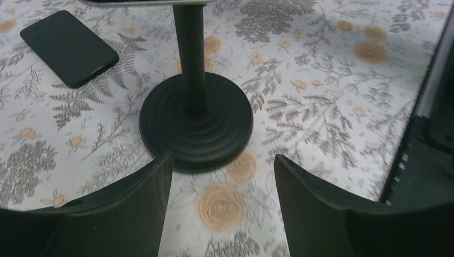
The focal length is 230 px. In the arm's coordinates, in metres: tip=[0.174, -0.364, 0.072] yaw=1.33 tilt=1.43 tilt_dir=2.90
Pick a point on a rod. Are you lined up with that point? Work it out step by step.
Rod: at (188, 13)
Spot straight below the gripper: (226, 190)
Error right in the image: about -0.021 m
Error up in the image: about 0.070 m
Image right, in the arm's axes = (cos(yaw), sin(yaw)) = (cos(1.33), sin(1.33)) = (0.238, 0.971)
Image up, in the arm's axes = (-sin(yaw), cos(yaw)) = (-0.971, 0.238)
Move = error right * image right + error up * image up = -0.021 * (0.238, 0.971) + 0.070 * (-0.971, 0.238) = (-0.073, -0.004) m
New position = tip + move = (0.174, -0.364) + (-0.073, -0.004) = (0.101, -0.368) m
Length of the move = sqrt((-0.073)^2 + (-0.004)^2) = 0.073 m
Lined up (within 0.02 m)? 0.073 >= 0.02, so no
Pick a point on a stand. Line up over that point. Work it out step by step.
Stand: at (196, 119)
Spot straight below the gripper: (226, 190)
Error right in the image: about -0.030 m
Error up in the image: about 0.065 m
Image right, in the arm's axes = (cos(yaw), sin(yaw)) = (cos(1.33), sin(1.33)) = (0.238, 0.971)
Image up, in the arm's axes = (-sin(yaw), cos(yaw)) = (-0.971, 0.238)
Move = error right * image right + error up * image up = -0.030 * (0.238, 0.971) + 0.065 * (-0.971, 0.238) = (-0.070, -0.014) m
New position = tip + move = (0.174, -0.364) + (-0.070, -0.014) = (0.104, -0.378) m
Length of the move = sqrt((-0.070)^2 + (-0.014)^2) = 0.071 m
Lined up already (within 0.02 m)? 0.071 >= 0.02, so no
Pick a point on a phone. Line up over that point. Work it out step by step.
Phone: at (77, 55)
Spot straight below the gripper: (226, 190)
Error right in the image: about -0.190 m
Error up in the image: about 0.171 m
Image right, in the arm's axes = (cos(yaw), sin(yaw)) = (cos(1.33), sin(1.33)) = (0.238, 0.971)
Image up, in the arm's axes = (-sin(yaw), cos(yaw)) = (-0.971, 0.238)
Move = error right * image right + error up * image up = -0.190 * (0.238, 0.971) + 0.171 * (-0.971, 0.238) = (-0.211, -0.144) m
New position = tip + move = (0.174, -0.364) + (-0.211, -0.144) = (-0.037, -0.508) m
Length of the move = sqrt((-0.211)^2 + (-0.144)^2) = 0.255 m
Lined up already (within 0.02 m)? 0.255 >= 0.02, so no
